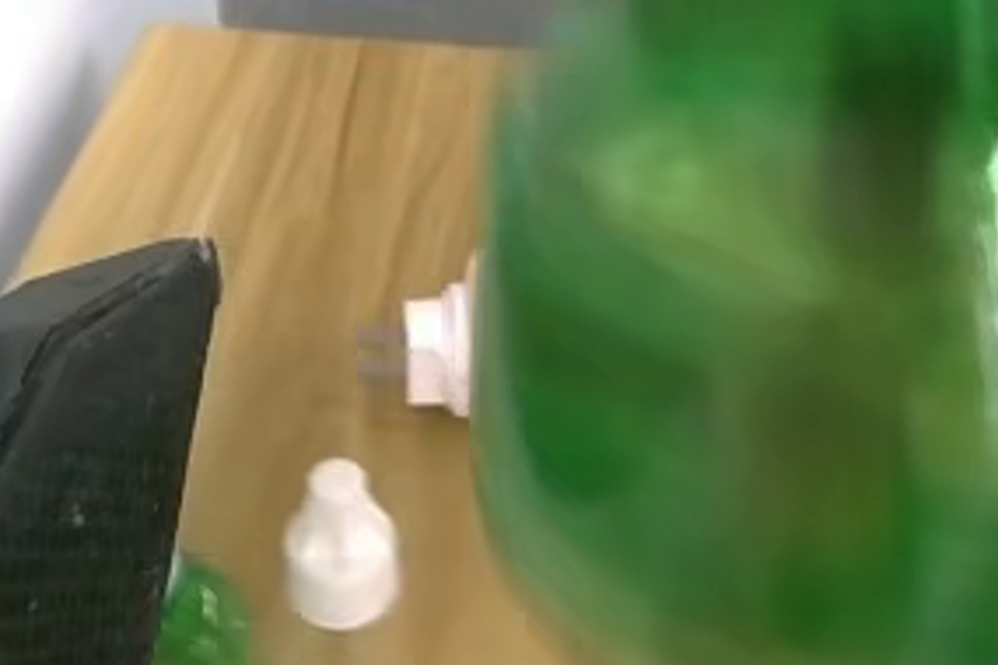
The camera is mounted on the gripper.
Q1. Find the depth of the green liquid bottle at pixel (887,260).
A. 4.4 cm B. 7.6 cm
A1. B

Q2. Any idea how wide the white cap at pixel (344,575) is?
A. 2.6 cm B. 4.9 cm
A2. A

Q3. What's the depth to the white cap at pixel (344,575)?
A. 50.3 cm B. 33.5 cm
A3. B

